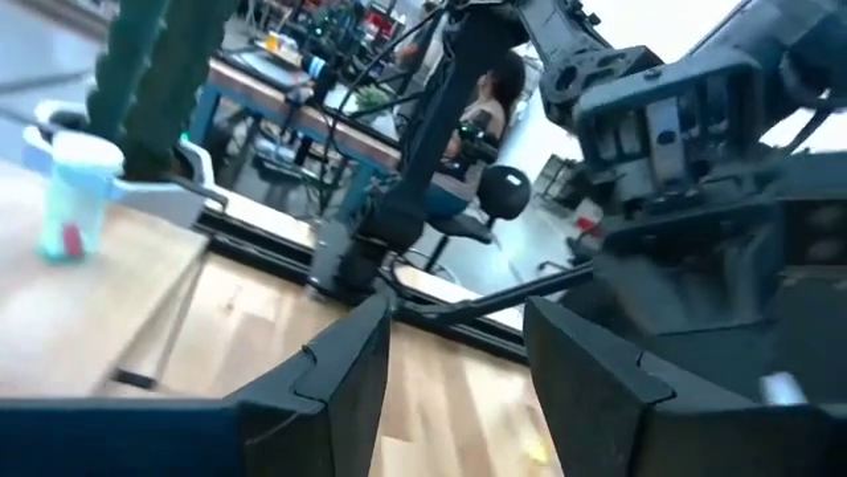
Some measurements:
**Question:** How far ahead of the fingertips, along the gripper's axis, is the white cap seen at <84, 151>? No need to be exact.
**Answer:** 0.11 m.

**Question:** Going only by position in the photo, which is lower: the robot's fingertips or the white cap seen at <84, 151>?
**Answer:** The robot's fingertips.

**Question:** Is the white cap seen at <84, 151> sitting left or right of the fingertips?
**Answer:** Left.

